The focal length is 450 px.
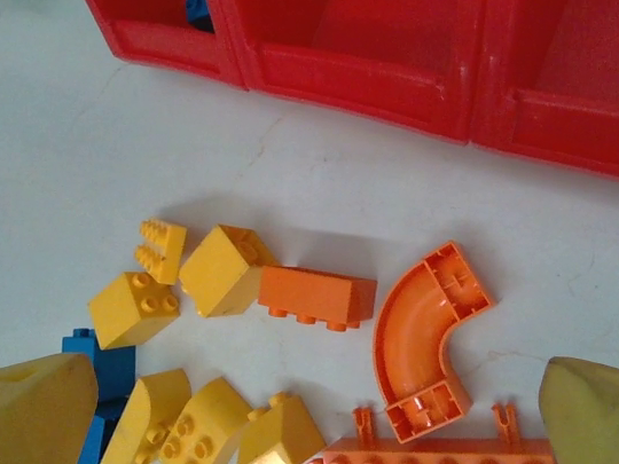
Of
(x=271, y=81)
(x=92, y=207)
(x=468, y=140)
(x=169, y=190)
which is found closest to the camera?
(x=468, y=140)

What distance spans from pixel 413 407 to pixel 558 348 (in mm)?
64

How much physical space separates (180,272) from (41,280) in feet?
0.600

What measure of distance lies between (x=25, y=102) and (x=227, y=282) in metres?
0.307

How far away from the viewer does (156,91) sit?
31.5 centimetres

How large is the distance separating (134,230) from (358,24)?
0.198m

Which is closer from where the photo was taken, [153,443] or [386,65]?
[386,65]

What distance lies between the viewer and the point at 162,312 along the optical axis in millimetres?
270

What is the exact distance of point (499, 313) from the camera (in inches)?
7.65

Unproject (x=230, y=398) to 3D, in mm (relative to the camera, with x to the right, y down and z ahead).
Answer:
(-43, 92, 251)

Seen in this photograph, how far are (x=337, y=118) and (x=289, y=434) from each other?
0.160m

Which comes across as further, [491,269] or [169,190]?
[169,190]

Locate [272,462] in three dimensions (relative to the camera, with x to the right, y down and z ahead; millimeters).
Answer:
(-17, 104, 206)

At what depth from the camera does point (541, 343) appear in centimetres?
18.5

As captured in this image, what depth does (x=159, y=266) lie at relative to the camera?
24.2 centimetres

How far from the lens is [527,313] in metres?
0.189

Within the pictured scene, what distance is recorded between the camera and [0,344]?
376mm

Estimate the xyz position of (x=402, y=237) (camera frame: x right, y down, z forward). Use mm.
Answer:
(45, 3, 218)

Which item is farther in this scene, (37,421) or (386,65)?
(386,65)

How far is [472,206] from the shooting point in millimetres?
204

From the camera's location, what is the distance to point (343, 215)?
235 mm

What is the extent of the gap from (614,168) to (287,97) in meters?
0.145

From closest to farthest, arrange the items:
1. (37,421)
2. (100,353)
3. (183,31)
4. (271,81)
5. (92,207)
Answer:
(37,421) → (271,81) → (183,31) → (100,353) → (92,207)
